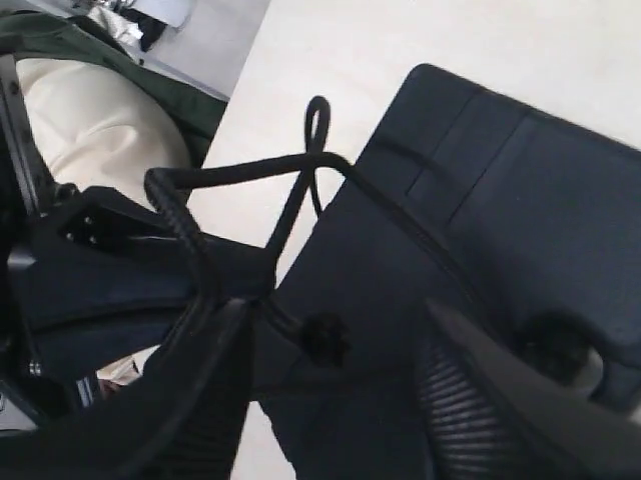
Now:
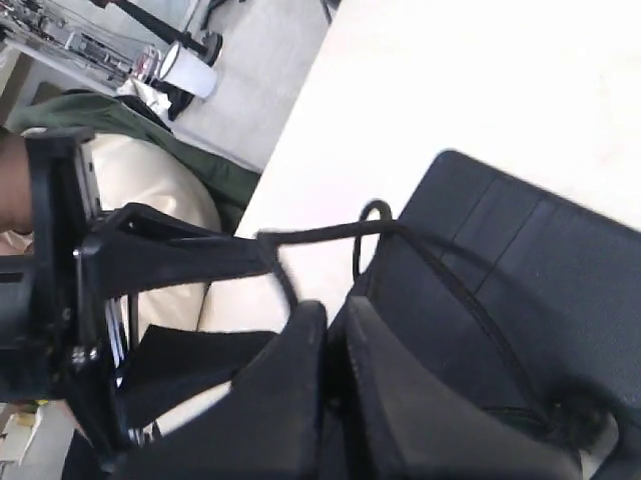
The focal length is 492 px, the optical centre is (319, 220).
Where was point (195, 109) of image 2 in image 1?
[169, 39]
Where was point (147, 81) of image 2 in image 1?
[115, 9]
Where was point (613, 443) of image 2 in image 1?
[596, 381]
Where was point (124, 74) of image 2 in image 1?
[90, 1]
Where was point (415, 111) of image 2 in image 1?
[391, 24]
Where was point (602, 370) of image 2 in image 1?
[585, 304]
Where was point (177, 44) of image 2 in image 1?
out of view
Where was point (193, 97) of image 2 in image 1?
[166, 26]
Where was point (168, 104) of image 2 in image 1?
[140, 34]
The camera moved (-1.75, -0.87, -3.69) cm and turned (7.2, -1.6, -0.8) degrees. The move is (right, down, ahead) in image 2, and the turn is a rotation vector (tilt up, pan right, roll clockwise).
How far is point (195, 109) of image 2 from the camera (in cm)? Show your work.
Same point in image 1: (169, 39)
Lens distortion: small
Without the rotation = (169, 39) rotated by (-7.2, 1.6, 0.8) degrees = (191, 106)
Shift in x = 191 - 195 = -4 px, too small to triangulate
Depth ≈ 315.7 cm
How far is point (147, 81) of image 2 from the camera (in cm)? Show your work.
Same point in image 1: (115, 9)
Lens distortion: small
Without the rotation = (115, 9) rotated by (-7.2, 1.6, 0.8) degrees = (142, 78)
Shift in x = 142 - 147 = -5 px, too small to triangulate
Depth ≈ 337.4 cm
